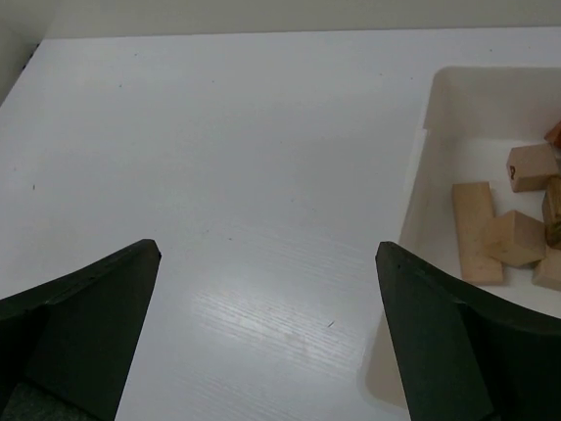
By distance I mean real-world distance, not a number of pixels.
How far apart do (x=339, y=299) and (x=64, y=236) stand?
1.304 feet

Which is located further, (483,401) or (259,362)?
(259,362)

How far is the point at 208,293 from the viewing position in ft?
1.370

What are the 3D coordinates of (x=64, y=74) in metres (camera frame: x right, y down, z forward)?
(-0.401, -0.251, 0.698)

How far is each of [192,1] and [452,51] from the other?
358 millimetres

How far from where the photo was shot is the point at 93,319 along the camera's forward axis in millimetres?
101

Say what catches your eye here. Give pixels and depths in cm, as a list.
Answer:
- white tray (418, 168): 29.2 cm

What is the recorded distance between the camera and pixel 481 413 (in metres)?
0.074

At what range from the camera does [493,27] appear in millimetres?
413

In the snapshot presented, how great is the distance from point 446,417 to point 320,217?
317mm

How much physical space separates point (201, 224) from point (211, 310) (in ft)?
0.339

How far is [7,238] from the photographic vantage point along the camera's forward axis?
1.894ft

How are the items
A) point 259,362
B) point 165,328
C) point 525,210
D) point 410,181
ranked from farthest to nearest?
point 165,328 → point 259,362 → point 525,210 → point 410,181

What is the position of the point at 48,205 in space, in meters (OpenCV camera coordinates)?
(-0.348, -0.008, 0.571)

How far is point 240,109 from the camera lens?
1.655 ft

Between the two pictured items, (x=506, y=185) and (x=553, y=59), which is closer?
(x=506, y=185)

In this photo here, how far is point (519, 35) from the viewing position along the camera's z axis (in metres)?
0.399

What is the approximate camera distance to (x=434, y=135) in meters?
0.337
